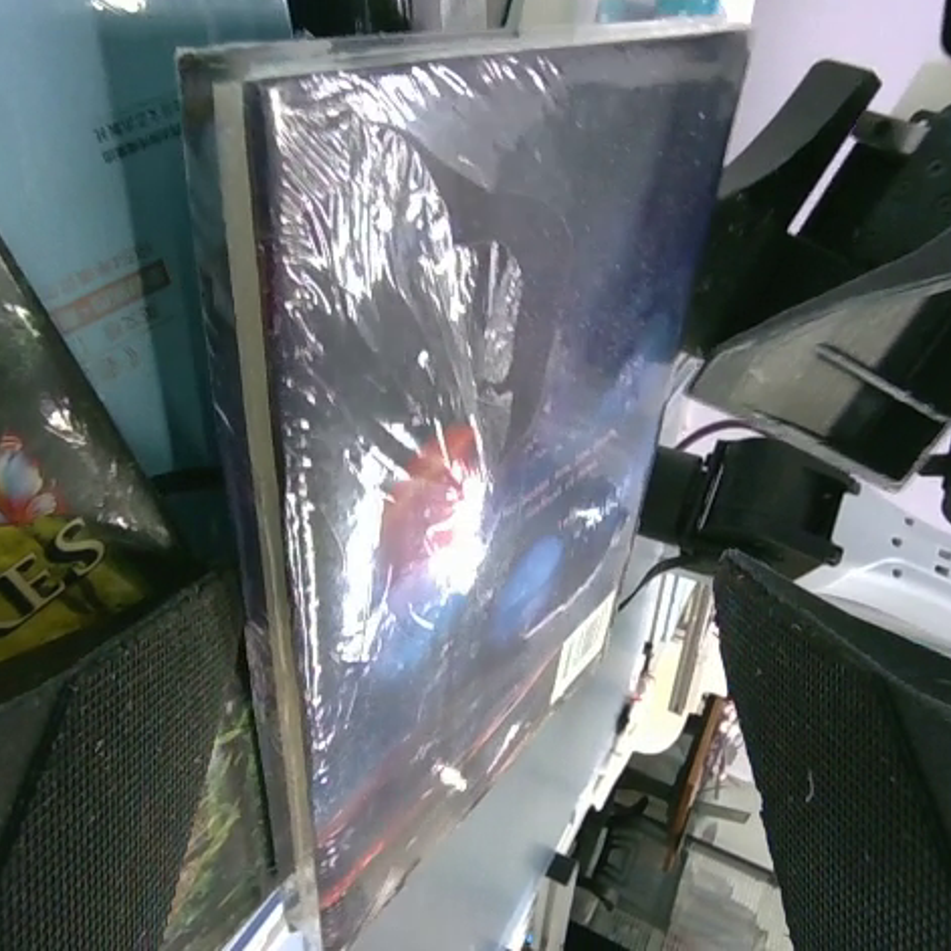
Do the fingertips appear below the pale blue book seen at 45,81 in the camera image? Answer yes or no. yes
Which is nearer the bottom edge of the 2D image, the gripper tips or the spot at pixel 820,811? the spot at pixel 820,811
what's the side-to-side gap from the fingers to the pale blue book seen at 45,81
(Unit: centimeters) left 5.5 cm
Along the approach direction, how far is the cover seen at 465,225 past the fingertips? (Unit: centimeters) 3.3 cm
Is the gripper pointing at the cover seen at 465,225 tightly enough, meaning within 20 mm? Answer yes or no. no
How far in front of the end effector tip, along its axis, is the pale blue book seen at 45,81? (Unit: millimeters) 23 mm
